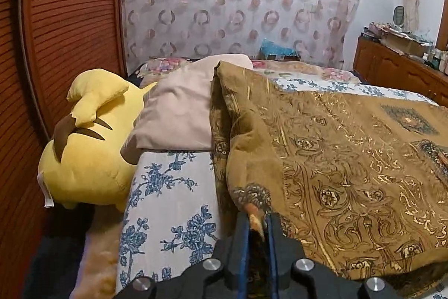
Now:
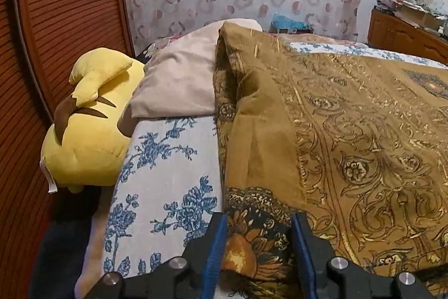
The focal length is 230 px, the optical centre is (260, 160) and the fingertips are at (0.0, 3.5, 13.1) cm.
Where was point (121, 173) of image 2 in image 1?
[130, 199]
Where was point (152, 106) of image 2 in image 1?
[155, 139]
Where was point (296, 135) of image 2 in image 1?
[282, 165]
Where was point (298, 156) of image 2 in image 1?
[283, 182]
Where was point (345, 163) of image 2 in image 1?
[321, 190]
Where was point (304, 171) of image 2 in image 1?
[287, 192]
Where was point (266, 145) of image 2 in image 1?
[256, 179]
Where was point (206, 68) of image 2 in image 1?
[202, 105]
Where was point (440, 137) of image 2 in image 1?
[407, 171]
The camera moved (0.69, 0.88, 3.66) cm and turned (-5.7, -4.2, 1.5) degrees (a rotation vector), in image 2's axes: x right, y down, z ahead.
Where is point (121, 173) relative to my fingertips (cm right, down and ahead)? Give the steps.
Same point in image 1: (130, 199)
Lens distortion: significant, but it mostly cancels in the depth
With the camera's turn undone = (130, 199) rotated by (5.7, 4.2, -1.5) degrees = (154, 178)
Shift in x = 154 - 121 = 33 px
Pixels from centre = 154 - 260 = -106 px
Depth = (focal length × move right - pixels from centre × move ahead) / shift = (230 × 0.69 - (-106) × 3.66) / 33 = (158.7 - (-387.96)) / 33 = 546.66 / 33 = 16.6 cm
Right of the camera ≈ -11.5 cm
Down from the camera ≈ 1.1 cm
From the fingertips = (right, down, depth) - fingertips = (-11.5, 1.1, 16.6) - (0.0, 3.5, 13.1) = (-11.5, -2.4, 3.5) cm
Between the fingers? no
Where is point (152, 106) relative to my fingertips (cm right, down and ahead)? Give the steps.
Same point in image 1: (155, 139)
Lens distortion: too large to triangulate
Depth by eye ≈ 20.4 cm
Right of the camera ≈ -10.6 cm
Down from the camera ≈ -5.4 cm
From the fingertips = (right, down, depth) - fingertips = (-10.6, -5.4, 20.4) - (0.0, 3.5, 13.1) = (-10.6, -8.9, 7.3) cm
Between the fingers? no
